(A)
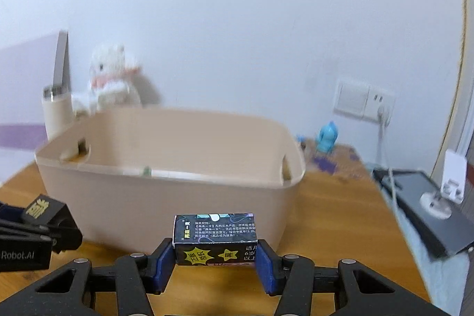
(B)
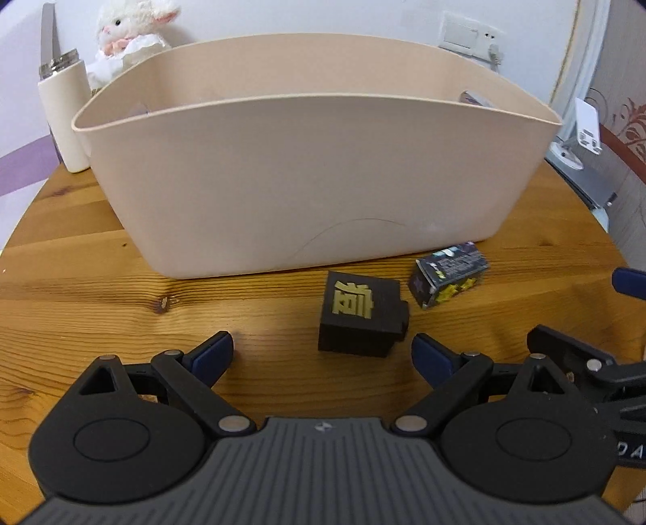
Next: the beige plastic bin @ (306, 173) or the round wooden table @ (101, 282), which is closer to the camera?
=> beige plastic bin
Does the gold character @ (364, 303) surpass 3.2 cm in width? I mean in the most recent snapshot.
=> No
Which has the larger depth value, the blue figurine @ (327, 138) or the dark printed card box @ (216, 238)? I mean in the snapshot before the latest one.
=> blue figurine
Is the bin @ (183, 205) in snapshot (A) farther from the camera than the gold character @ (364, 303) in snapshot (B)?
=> Yes
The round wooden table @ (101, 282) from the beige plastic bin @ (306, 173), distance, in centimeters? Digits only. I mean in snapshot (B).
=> 17
